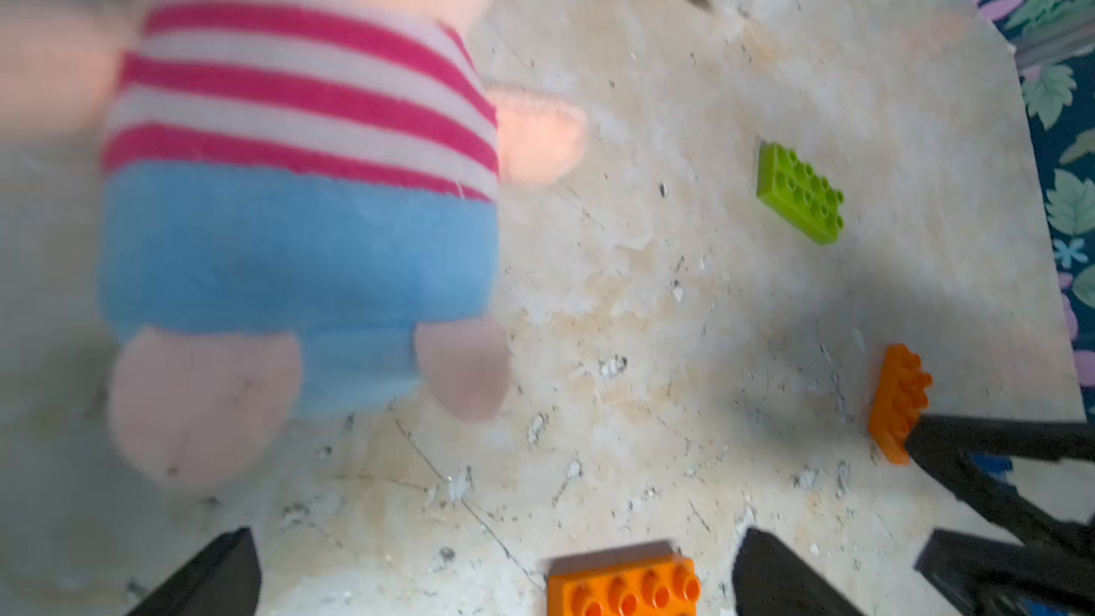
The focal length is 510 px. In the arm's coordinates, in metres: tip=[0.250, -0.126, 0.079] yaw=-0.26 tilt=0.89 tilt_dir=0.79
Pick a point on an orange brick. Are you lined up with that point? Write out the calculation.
Orange brick: at (622, 612)
Where the gripper would land if lowered straight down: (384, 508)
Error right in the picture: about 0.083 m
Error up in the picture: about -0.037 m
Picture right, in the arm's axes = (cos(yaw), sin(yaw)) = (cos(-0.26), sin(-0.26)) = (0.966, -0.257)
Picture up, in the arm's axes = (-sin(yaw), cos(yaw)) = (0.257, 0.966)
Move = error right * picture right + error up * picture up = 0.083 * (0.966, -0.257) + (-0.037) * (0.257, 0.966) = (0.071, -0.057) m
Goal = tip + move = (0.250, -0.126) + (0.071, -0.057) = (0.321, -0.183) m
Distance to move = sqrt(0.071^2 + (-0.057)^2) = 0.091 m
Lined up (within 0.02 m)? 0.091 >= 0.02, so no
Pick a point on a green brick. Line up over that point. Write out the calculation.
Green brick: at (794, 189)
Where the gripper would land if lowered straight down: (384, 508)
Error right in the picture: about 0.214 m
Error up in the picture: about 0.137 m
Picture right, in the arm's axes = (cos(yaw), sin(yaw)) = (cos(-0.26), sin(-0.26)) = (0.966, -0.257)
Picture up, in the arm's axes = (-sin(yaw), cos(yaw)) = (0.257, 0.966)
Move = error right * picture right + error up * picture up = 0.214 * (0.966, -0.257) + 0.137 * (0.257, 0.966) = (0.242, 0.077) m
Goal = tip + move = (0.250, -0.126) + (0.242, 0.077) = (0.492, -0.049) m
Distance to move = sqrt(0.242^2 + 0.077^2) = 0.254 m
Lined up already (within 0.02 m)? 0.254 >= 0.02, so no
